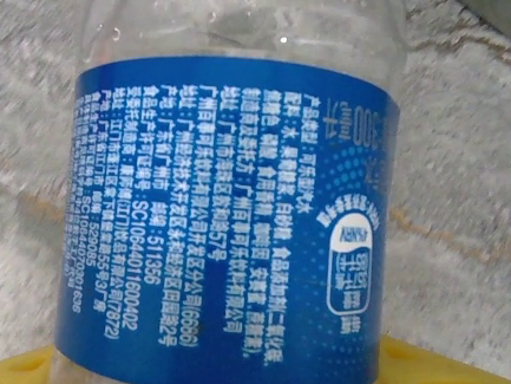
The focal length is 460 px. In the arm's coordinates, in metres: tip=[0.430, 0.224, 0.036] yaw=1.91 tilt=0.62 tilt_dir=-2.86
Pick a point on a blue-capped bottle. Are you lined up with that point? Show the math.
Blue-capped bottle: at (220, 323)
Going straight down, the gripper lands at: (209, 361)
Offset right in the picture: about 0.000 m
Offset up in the picture: about 0.012 m
Picture right, in the arm's axes = (cos(yaw), sin(yaw)) = (cos(1.91), sin(1.91)) = (-0.333, 0.943)
Picture up, in the arm's axes = (-sin(yaw), cos(yaw)) = (-0.943, -0.333)
Move = offset right * picture right + offset up * picture up = 0.000 * (-0.333, 0.943) + 0.012 * (-0.943, -0.333) = (-0.011, -0.004) m
Goal = tip + move = (0.430, 0.224) + (-0.011, -0.004) = (0.419, 0.220) m
Length of the move = sqrt((-0.011)^2 + (-0.004)^2) = 0.012 m
Lined up (within 0.02 m)? 0.012 < 0.02, so yes
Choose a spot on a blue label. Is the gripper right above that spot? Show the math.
Blue label: at (230, 187)
Going straight down, the gripper lands at: (209, 361)
Offset right in the picture: about 0.002 m
Offset up in the picture: about 0.029 m
Picture right, in the arm's axes = (cos(yaw), sin(yaw)) = (cos(1.91), sin(1.91)) = (-0.333, 0.943)
Picture up, in the arm's axes = (-sin(yaw), cos(yaw)) = (-0.943, -0.333)
Move = offset right * picture right + offset up * picture up = 0.002 * (-0.333, 0.943) + 0.029 * (-0.943, -0.333) = (-0.028, -0.008) m
Goal = tip + move = (0.430, 0.224) + (-0.028, -0.008) = (0.402, 0.216) m
Length of the move = sqrt((-0.028)^2 + (-0.008)^2) = 0.029 m
Lined up (within 0.02 m)? 0.029 >= 0.02, so no
